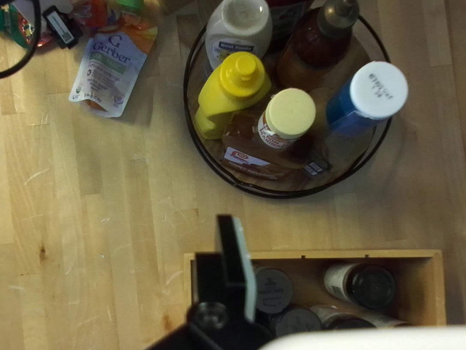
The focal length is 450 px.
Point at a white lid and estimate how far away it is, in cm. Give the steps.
Location: (379, 81)
Opposite edges: (379, 61), (379, 119)
Span in pixels = 119 - 61 = 58 px
Real span ~ 4.2 cm
Depth = focal length * real span / span in pixels = 450 * 4.2 / 58 = 32.6 cm
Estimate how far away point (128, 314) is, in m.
0.546
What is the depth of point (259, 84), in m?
0.391
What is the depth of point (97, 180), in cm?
55.1
